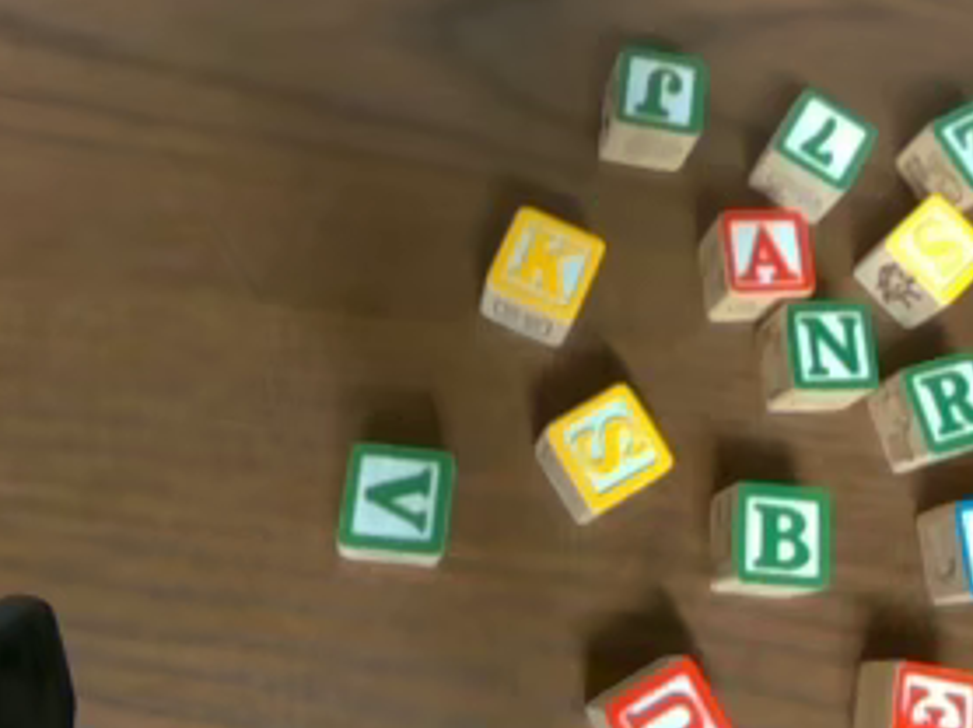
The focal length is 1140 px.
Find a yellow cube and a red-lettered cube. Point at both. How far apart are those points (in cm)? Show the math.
Yellow cube: at (603, 453), depth ≈ 34.3 cm
Red-lettered cube: at (922, 701), depth ≈ 33.5 cm
Difference in the image plane ≈ 11.9 cm
Depth difference = 34.3 − 33.5 = 0.8 cm
Total distance = √(difference in the image plane² + depth difference²) = √(11.9² + 0.8²) = 11.9 cm
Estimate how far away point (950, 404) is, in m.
0.37
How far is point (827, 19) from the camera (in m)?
0.45
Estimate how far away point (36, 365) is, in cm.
35.0
